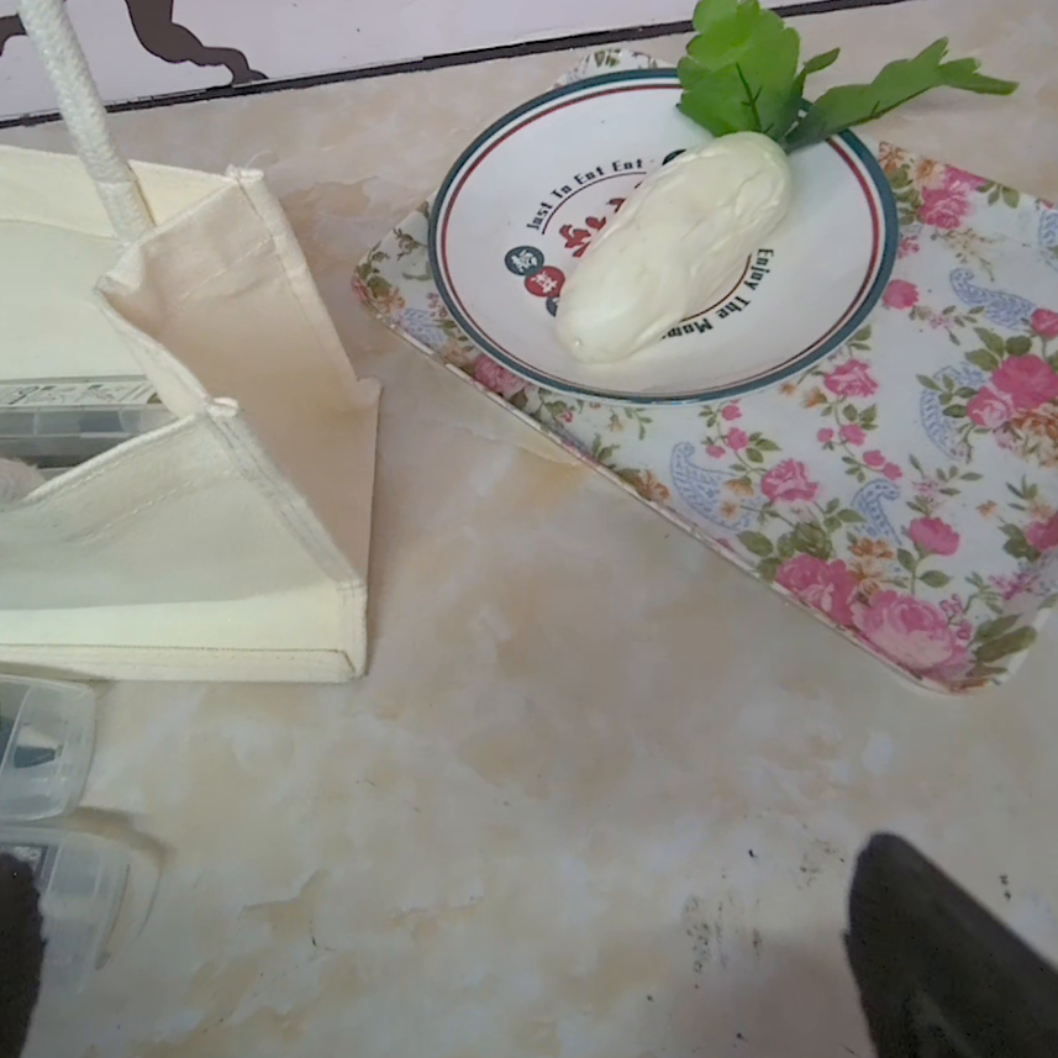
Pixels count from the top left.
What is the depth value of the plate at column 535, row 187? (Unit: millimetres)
Roughly 414 millimetres

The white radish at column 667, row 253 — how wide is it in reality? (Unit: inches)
Roughly 2.1 inches

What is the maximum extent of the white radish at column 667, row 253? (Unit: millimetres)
Roughly 123 millimetres

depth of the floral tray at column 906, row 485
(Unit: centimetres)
Roughly 31.0 centimetres

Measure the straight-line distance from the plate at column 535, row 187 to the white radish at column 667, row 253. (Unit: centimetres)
Roughly 10.9 centimetres

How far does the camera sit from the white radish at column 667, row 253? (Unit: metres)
Roughly 0.325 metres

